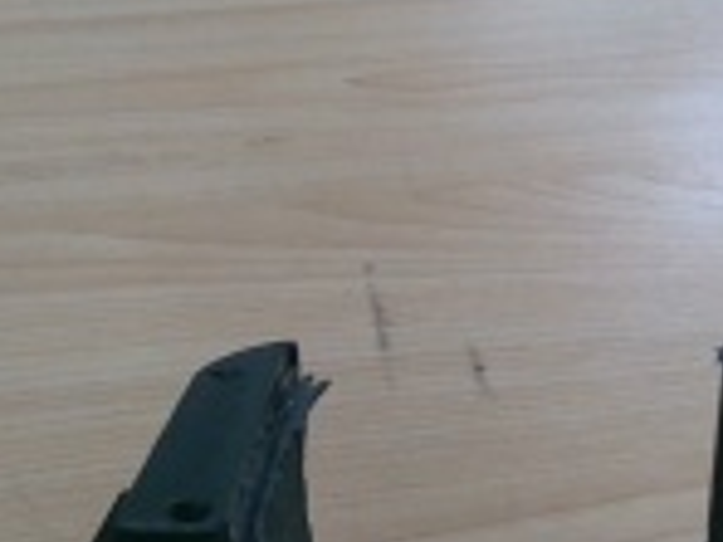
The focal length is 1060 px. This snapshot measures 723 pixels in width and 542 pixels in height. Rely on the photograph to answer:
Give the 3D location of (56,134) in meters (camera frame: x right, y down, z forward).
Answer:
(-0.086, -0.038, 0.307)

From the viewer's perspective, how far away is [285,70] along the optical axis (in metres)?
0.333

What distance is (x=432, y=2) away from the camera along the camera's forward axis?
1.200ft

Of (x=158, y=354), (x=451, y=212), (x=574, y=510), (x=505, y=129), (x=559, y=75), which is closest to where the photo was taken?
(x=574, y=510)

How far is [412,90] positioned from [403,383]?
117 millimetres

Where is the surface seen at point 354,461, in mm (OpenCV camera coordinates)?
(-1, 41, 227)

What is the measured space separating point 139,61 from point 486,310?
14.3 cm

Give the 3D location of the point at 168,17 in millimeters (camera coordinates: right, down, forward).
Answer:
(-62, -81, 354)

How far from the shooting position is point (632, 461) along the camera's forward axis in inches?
8.99

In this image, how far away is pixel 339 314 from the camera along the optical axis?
25.9cm

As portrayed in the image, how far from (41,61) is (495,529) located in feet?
0.682

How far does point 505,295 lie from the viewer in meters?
0.265

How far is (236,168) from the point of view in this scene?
0.979 ft

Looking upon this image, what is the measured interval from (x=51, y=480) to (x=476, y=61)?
0.191 meters

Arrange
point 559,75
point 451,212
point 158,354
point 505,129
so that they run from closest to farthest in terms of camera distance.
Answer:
1. point 158,354
2. point 451,212
3. point 505,129
4. point 559,75

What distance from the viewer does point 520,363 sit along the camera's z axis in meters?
0.248

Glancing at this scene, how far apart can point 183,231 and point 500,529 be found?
0.117m

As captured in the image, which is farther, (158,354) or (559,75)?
(559,75)

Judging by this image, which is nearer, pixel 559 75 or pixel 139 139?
pixel 139 139

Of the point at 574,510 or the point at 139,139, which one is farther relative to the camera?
the point at 139,139

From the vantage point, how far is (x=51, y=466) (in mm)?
224

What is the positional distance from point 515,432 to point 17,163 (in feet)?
0.515

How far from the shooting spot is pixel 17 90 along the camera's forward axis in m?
0.322
